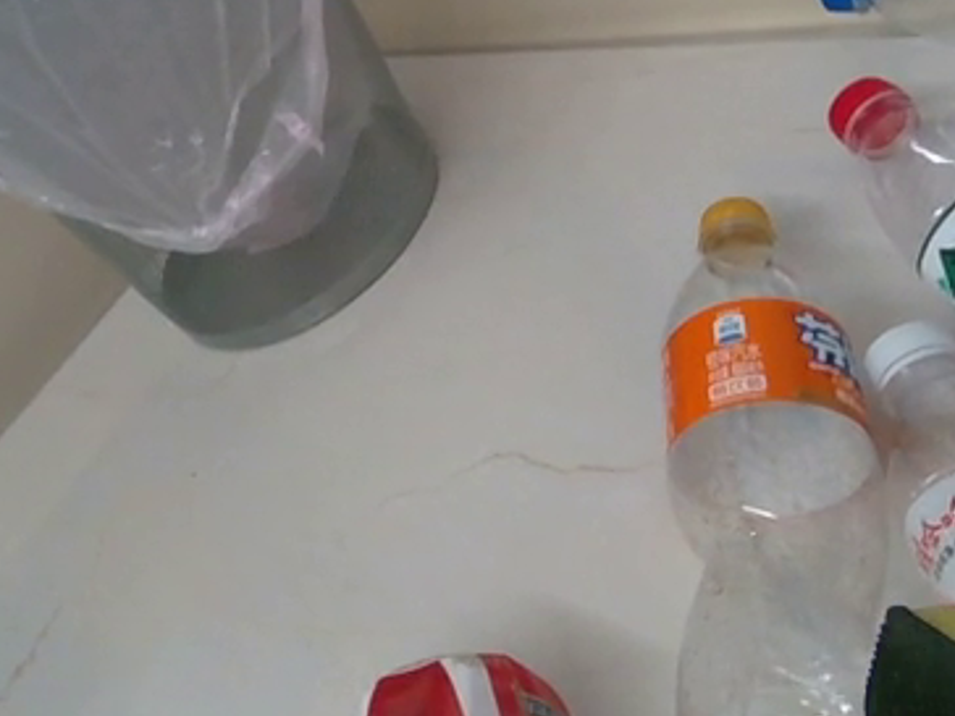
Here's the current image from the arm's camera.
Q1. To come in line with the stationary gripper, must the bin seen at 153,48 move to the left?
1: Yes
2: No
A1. 2

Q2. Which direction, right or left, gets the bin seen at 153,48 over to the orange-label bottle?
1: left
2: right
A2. 2

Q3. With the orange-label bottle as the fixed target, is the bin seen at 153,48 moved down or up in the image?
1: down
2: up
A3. 1

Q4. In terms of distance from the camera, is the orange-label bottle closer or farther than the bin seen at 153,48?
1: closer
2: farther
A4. 1

